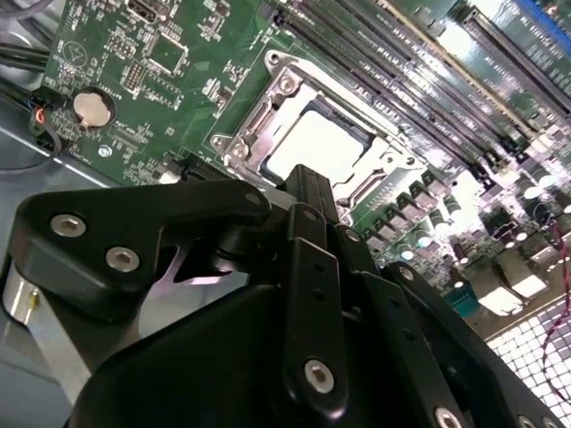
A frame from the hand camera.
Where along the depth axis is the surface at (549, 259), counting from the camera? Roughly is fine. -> Roughly 24 cm.
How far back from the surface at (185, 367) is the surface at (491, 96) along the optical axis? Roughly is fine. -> Roughly 13 cm.
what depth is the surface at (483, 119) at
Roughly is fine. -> Roughly 20 cm.
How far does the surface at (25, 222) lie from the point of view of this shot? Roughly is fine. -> Roughly 7 cm.
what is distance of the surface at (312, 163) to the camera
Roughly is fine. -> Roughly 22 cm.
